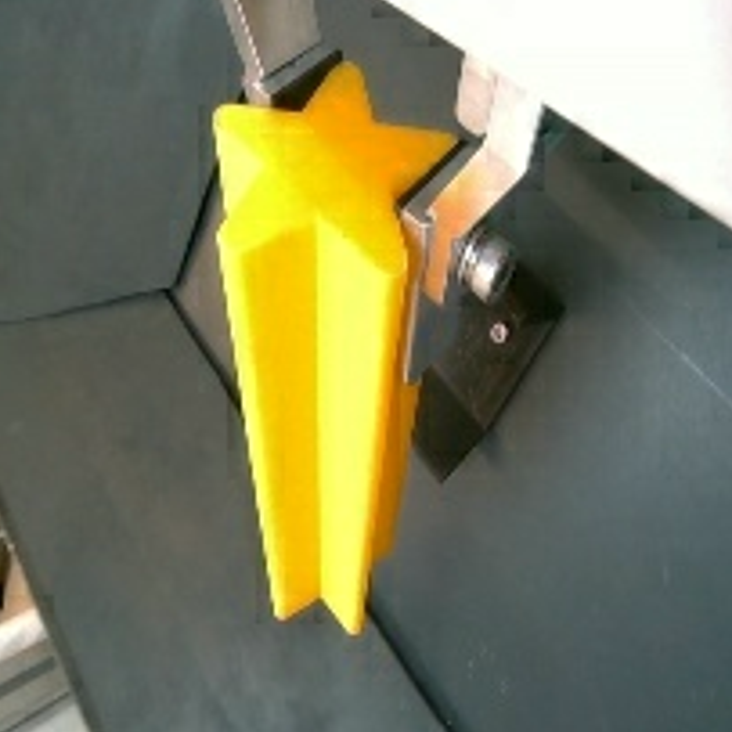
point (405, 679) distance from viewpoint (mm): 420
range to point (416, 55) (mm): 390
point (297, 243) observed depth (mm): 116
